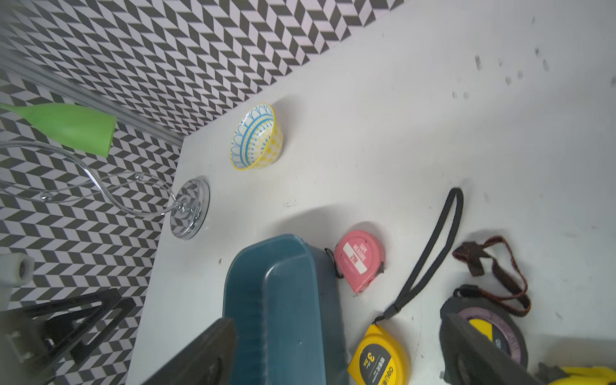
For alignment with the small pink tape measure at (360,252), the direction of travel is right.
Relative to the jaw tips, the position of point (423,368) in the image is lower.
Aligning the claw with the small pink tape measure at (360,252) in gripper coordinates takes 4.2 centimetres right and 7.7 centimetres down.
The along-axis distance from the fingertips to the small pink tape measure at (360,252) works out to 14.0 centimetres.
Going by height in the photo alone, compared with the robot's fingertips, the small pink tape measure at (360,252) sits higher.
